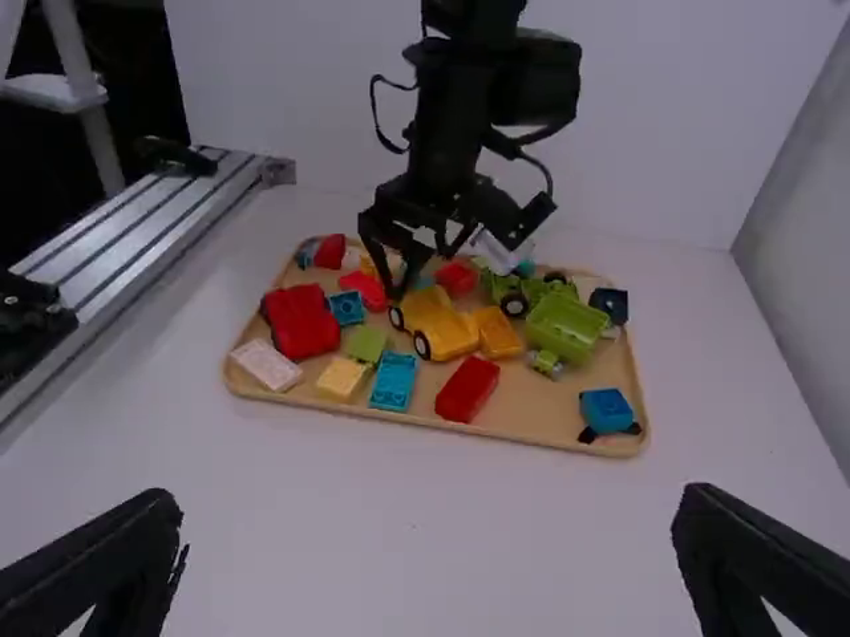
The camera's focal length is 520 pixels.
[INFO] the tray located at column 518, row 439 left-right offset: right: 74 mm
[INFO] depth reading for the tray located at column 518, row 439: 434 mm
